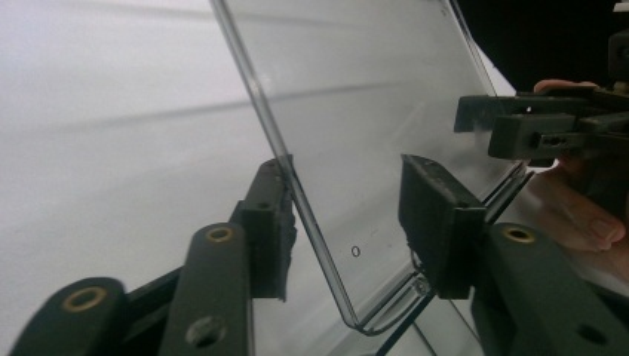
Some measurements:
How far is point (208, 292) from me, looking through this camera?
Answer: 5.3 cm
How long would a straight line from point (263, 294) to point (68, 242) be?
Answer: 6.7 cm
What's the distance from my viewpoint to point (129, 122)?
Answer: 12.8 cm
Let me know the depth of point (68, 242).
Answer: 9.8 cm
